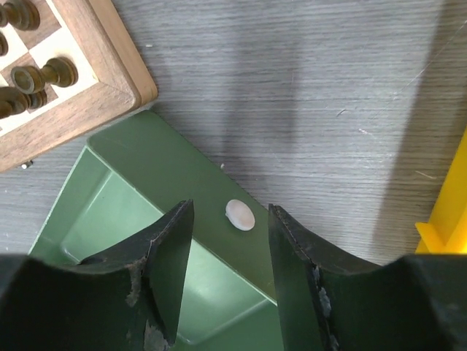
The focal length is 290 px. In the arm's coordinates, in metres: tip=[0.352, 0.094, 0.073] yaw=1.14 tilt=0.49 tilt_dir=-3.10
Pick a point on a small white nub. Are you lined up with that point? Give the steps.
Small white nub: pixel (238, 213)
Where the gripper would land: (250, 166)
Offset right in the picture ≈ 0.000 m
Offset up in the picture ≈ -0.019 m
Picture right, in the arm's axes = (cos(yaw), sin(yaw)) = (cos(1.14), sin(1.14)) = (0.418, 0.909)
Picture up, in the arm's axes = (-sin(yaw), cos(yaw)) = (-0.909, 0.418)
Move = offset right × picture right + offset up × picture up = 0.000 × (0.418, 0.909) + (-0.019) × (-0.909, 0.418) = (0.017, -0.008) m
Target = tip + move = (0.352, 0.094) + (0.017, -0.008) = (0.369, 0.086) m
Length of the move = √(0.017² + (-0.008)²) = 0.019 m
Lined up (within 0.02 m)? 0.019 < 0.02, so yes
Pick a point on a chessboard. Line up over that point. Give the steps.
Chessboard: pixel (85, 32)
Where the gripper would land: (250, 166)
Offset right in the picture ≈ -0.089 m
Offset up in the picture ≈ 0.084 m
Picture right, in the arm's axes = (cos(yaw), sin(yaw)) = (cos(1.14), sin(1.14)) = (0.418, 0.909)
Picture up, in the arm's axes = (-sin(yaw), cos(yaw)) = (-0.909, 0.418)
Move = offset right × picture right + offset up × picture up = -0.089 × (0.418, 0.909) + 0.084 × (-0.909, 0.418) = (-0.114, -0.046) m
Target = tip + move = (0.352, 0.094) + (-0.114, -0.046) = (0.238, 0.048) m
Length of the move = √((-0.114)² + (-0.046)²) = 0.123 m
Lined up to begin with (within 0.02 m)? 0.123 ≥ 0.02, so no
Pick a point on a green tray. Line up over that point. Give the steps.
Green tray: pixel (136, 168)
Where the gripper would land: (250, 166)
Offset right in the picture ≈ -0.051 m
Offset up in the picture ≈ 0.017 m
Picture right, in the arm's axes = (cos(yaw), sin(yaw)) = (cos(1.14), sin(1.14)) = (0.418, 0.909)
Picture up, in the arm's axes = (-sin(yaw), cos(yaw)) = (-0.909, 0.418)
Move = offset right × picture right + offset up × picture up = -0.051 × (0.418, 0.909) + 0.017 × (-0.909, 0.418) = (-0.037, -0.039) m
Target = tip + move = (0.352, 0.094) + (-0.037, -0.039) = (0.315, 0.055) m
Length of the move = √((-0.037)² + (-0.039)²) = 0.054 m
Lined up to begin with (within 0.02 m)? 0.054 ≥ 0.02, so no
